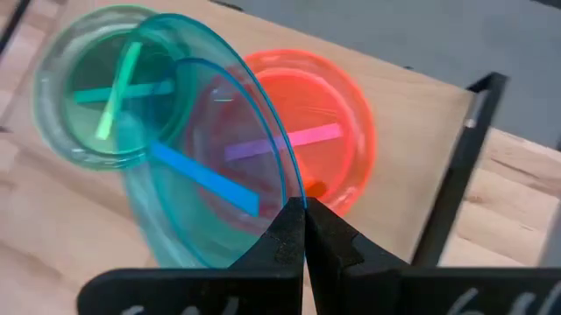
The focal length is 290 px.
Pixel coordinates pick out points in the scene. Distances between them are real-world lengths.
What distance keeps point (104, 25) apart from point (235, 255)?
26.8cm

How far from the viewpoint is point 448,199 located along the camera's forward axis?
0.227 m

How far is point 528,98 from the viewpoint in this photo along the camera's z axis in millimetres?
1087

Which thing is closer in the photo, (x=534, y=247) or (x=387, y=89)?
(x=387, y=89)

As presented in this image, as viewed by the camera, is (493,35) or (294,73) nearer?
(294,73)

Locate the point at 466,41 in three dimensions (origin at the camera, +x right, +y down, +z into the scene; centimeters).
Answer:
(76.5, -48.0, 114.1)

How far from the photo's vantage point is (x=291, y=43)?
0.844ft

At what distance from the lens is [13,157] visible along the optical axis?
437mm

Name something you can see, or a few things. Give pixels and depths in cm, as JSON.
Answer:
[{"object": "pink plate", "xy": [326, 131], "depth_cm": 24.2}]

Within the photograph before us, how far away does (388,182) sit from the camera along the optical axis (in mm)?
234

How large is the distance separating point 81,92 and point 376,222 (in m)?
0.297

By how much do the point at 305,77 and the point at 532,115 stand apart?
126.7 centimetres

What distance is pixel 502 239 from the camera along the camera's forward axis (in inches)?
13.81

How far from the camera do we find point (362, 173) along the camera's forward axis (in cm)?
22.9

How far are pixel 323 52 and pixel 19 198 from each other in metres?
0.489

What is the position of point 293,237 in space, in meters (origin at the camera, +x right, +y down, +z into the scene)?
(0.004, 0.020, 0.071)

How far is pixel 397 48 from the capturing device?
1.165m

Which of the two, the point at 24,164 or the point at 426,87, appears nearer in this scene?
the point at 426,87
